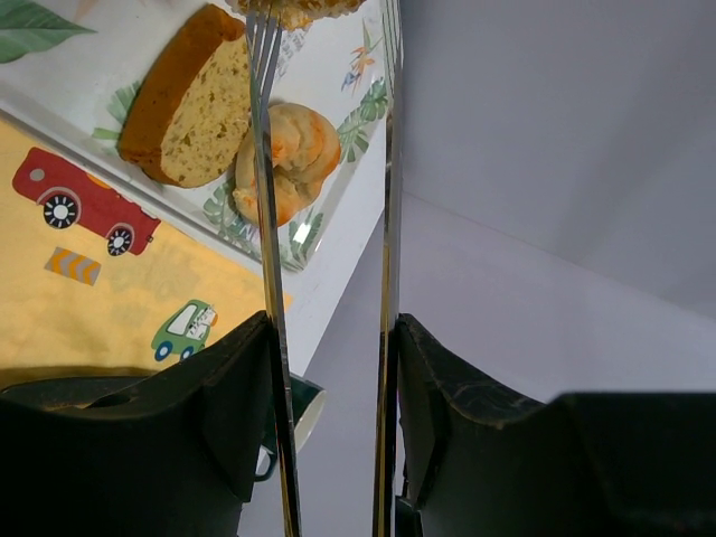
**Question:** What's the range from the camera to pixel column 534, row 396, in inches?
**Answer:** 31.3

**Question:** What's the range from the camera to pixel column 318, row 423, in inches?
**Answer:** 33.0

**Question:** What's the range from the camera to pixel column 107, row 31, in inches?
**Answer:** 8.1

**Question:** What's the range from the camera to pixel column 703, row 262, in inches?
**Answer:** 25.5

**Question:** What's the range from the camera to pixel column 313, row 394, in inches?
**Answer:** 17.8

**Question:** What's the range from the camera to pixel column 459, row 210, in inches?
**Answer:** 34.4

